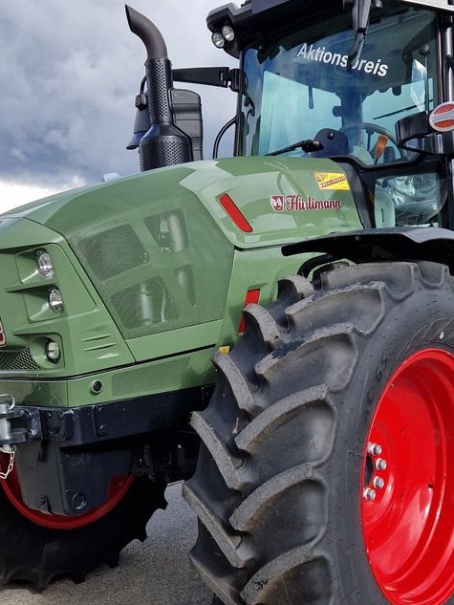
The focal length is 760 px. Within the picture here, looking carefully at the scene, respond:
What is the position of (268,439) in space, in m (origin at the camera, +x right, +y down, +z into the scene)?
(0.10, 0.33, 1.82)

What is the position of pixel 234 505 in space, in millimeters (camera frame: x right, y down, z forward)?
(19, 491, 1820)

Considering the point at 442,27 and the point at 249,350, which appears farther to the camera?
the point at 442,27

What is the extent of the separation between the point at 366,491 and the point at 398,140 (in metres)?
1.42

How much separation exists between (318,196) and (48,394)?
1.25 metres

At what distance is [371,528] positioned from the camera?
7.68ft

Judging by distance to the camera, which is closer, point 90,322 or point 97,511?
point 90,322

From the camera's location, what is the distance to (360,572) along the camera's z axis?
73.4 inches

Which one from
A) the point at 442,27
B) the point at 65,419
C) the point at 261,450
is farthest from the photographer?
the point at 442,27

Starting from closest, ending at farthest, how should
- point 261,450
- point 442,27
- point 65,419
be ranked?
point 261,450 < point 65,419 < point 442,27

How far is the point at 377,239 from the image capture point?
2.33 m

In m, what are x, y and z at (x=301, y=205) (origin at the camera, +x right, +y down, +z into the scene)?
(0.27, -0.35, 2.78)

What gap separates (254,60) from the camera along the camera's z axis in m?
3.52

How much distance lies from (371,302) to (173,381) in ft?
2.31

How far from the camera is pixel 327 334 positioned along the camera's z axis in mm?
1911

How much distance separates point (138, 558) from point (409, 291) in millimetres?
2019

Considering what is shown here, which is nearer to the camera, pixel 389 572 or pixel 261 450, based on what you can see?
pixel 261 450

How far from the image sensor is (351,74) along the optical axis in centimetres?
315

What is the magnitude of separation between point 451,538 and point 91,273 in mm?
1402

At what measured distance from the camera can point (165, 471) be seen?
2504 millimetres

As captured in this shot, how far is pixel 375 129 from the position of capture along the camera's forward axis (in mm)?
3114

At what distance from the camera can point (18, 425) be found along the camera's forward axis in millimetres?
2265

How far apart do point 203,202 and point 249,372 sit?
28.9 inches
